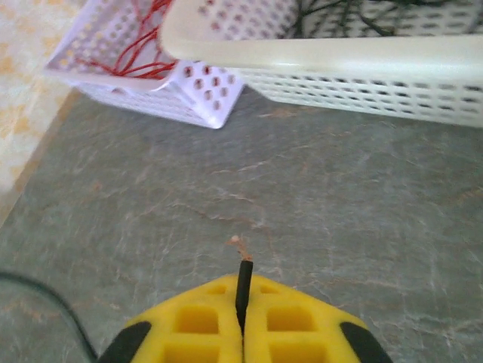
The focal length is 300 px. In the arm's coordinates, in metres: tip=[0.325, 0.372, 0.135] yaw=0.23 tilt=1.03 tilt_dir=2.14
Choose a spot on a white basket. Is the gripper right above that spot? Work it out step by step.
White basket: pixel (421, 76)
Where the gripper would land: (334, 312)
Error right in the image ~ 0.068 m
Error up in the image ~ 0.072 m
Image right, in the arm's axes = (cos(yaw), sin(yaw)) = (cos(0.23), sin(0.23)) = (0.974, 0.228)
Image up, in the arm's axes = (-sin(yaw), cos(yaw)) = (-0.228, 0.974)
Move = error right * image right + error up * image up = 0.068 * (0.974, 0.228) + 0.072 * (-0.228, 0.974) = (0.050, 0.086) m
Goal = tip + move = (0.325, 0.372) + (0.050, 0.086) = (0.375, 0.458) m
Distance to move = sqrt(0.050**2 + 0.086**2) = 0.099 m
Lined up (within 0.02 m)? 0.099 >= 0.02, so no
